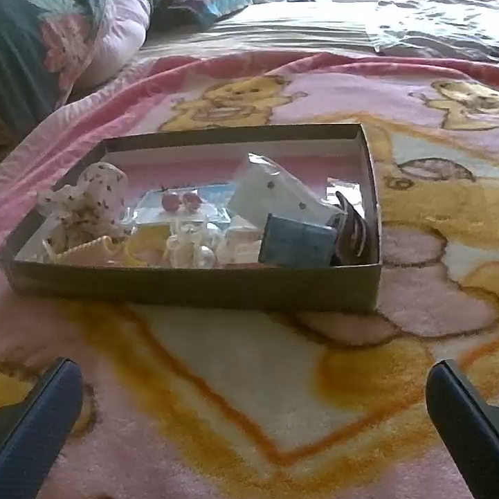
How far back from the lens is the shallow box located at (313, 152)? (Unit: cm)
Around 44.3 centimetres
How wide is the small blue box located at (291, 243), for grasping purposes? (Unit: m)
Around 0.027 metres
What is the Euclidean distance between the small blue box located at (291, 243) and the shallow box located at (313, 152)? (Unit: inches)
Around 8.4 inches
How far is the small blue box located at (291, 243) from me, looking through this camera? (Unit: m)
Around 0.258 metres
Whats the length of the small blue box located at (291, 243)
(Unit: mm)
Around 45 millimetres
